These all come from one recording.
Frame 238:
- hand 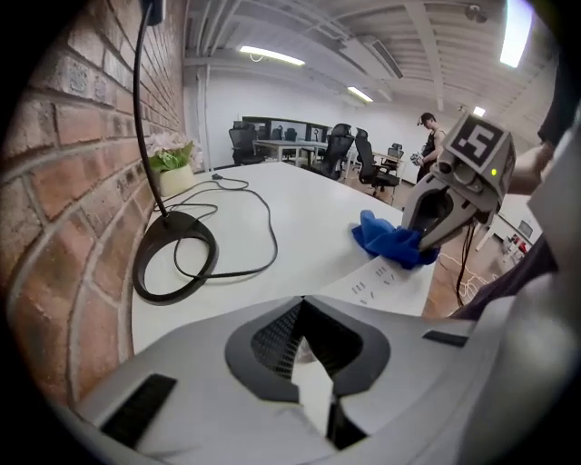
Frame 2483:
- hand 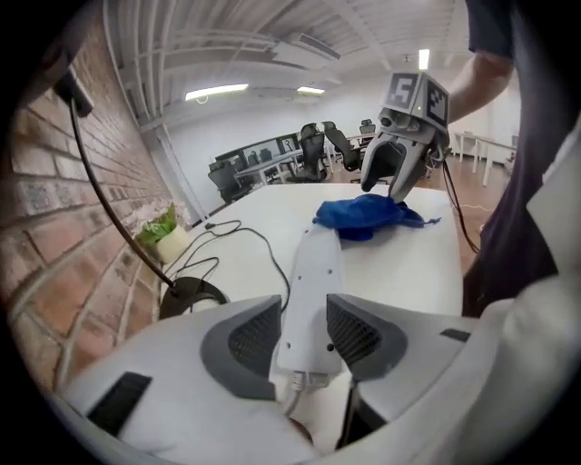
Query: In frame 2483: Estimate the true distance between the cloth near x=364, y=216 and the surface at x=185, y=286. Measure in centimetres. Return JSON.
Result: {"estimate_cm": 34.1}
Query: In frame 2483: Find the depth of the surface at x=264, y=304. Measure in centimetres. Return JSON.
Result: {"estimate_cm": 9.1}
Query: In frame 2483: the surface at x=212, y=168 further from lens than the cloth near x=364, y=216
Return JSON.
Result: {"estimate": true}
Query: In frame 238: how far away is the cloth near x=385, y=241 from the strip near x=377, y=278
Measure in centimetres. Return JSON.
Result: {"estimate_cm": 5.9}
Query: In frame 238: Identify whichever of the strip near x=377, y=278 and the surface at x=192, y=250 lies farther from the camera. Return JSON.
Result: {"estimate": "surface at x=192, y=250"}
